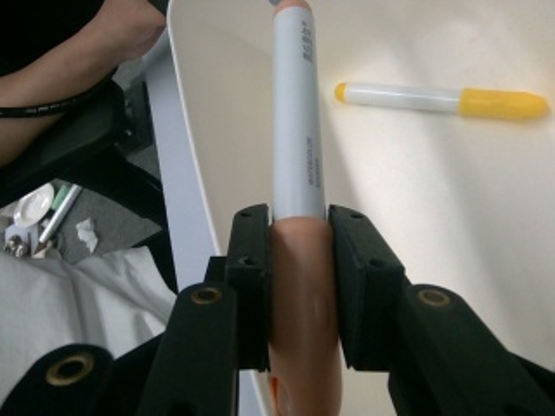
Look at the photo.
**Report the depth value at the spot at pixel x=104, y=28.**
Roughly 0.33 m

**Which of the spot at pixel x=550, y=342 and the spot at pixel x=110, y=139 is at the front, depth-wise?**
The spot at pixel x=550, y=342

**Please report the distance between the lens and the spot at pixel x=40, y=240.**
Roughly 1.41 m

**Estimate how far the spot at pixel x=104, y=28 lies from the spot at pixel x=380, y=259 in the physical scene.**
Roughly 0.36 m

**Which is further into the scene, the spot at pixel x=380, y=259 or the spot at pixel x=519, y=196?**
The spot at pixel x=519, y=196

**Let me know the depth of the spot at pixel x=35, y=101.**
Roughly 0.38 m

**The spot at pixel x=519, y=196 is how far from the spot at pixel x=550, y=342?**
Roughly 0.08 m

